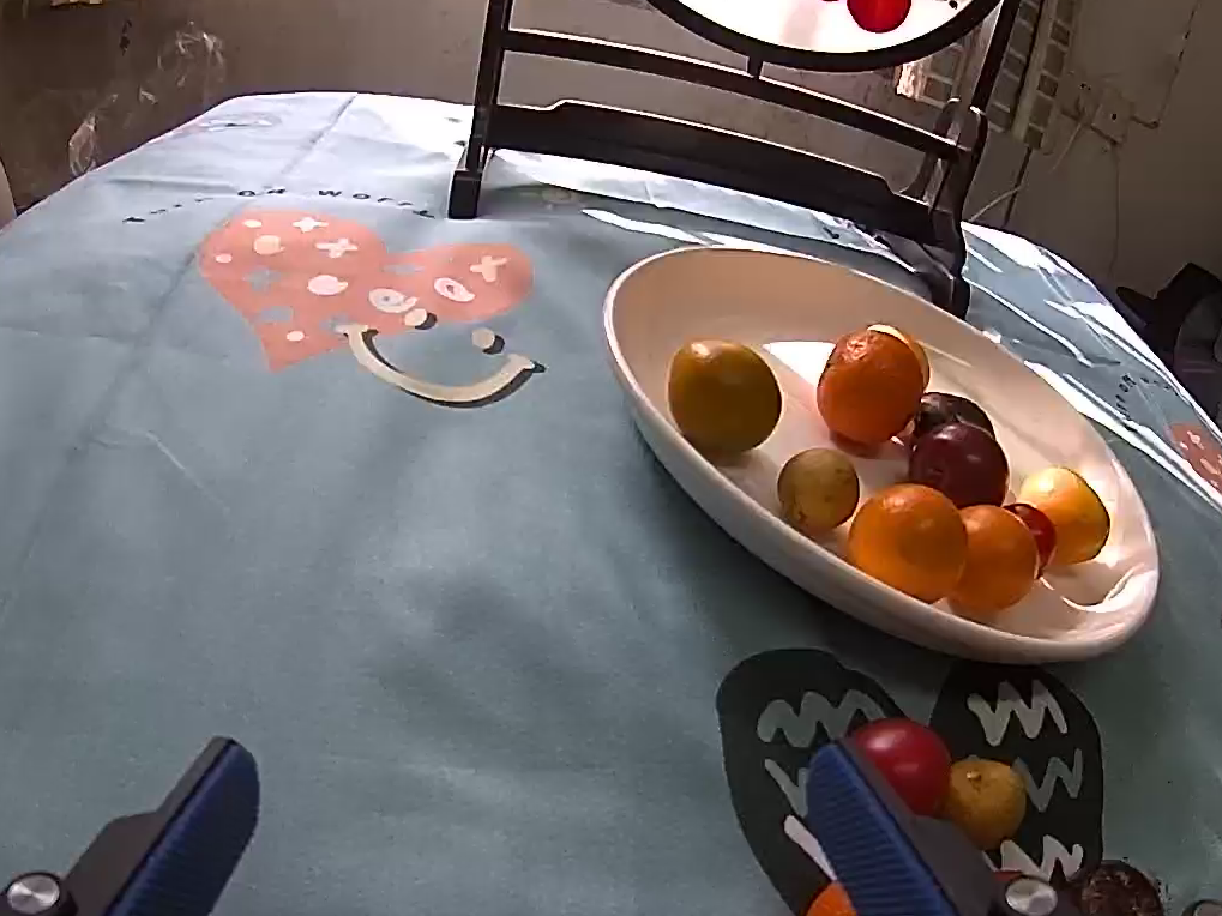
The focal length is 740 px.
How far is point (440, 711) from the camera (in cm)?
17.5
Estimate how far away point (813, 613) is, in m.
0.213
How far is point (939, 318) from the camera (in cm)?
34.4
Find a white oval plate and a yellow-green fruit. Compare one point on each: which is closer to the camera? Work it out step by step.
White oval plate: pixel (786, 306), depth: about 34.4 cm
Yellow-green fruit: pixel (726, 397), depth: about 23.7 cm
Compare the depths: 23.7 < 34.4
Closer: yellow-green fruit
